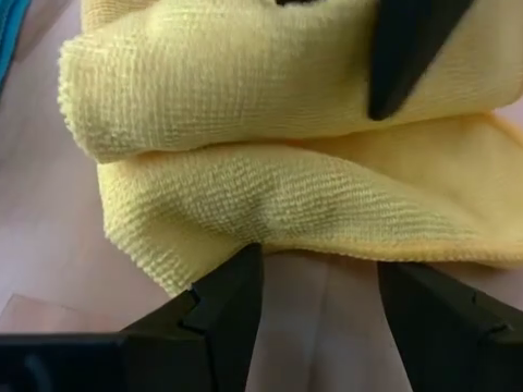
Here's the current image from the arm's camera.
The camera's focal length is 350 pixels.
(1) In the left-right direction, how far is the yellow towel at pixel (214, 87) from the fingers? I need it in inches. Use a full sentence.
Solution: To line the gripper up with the yellow towel at pixel (214, 87), it needs to move 1.0 in to the left.
